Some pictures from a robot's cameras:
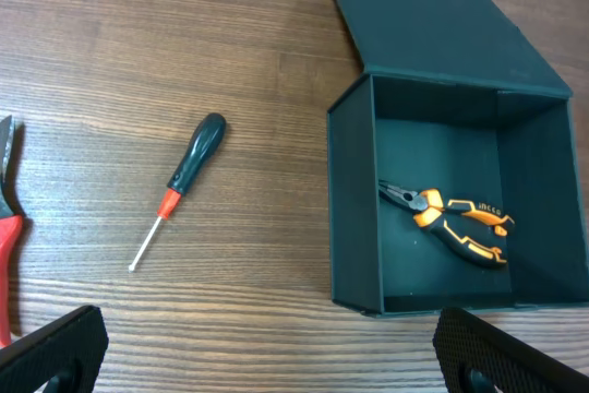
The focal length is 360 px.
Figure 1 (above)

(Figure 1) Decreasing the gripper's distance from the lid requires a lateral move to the right.
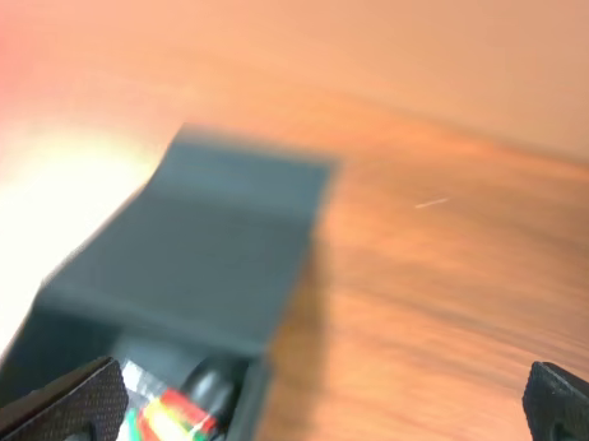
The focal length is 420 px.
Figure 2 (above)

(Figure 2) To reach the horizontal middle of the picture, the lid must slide right.
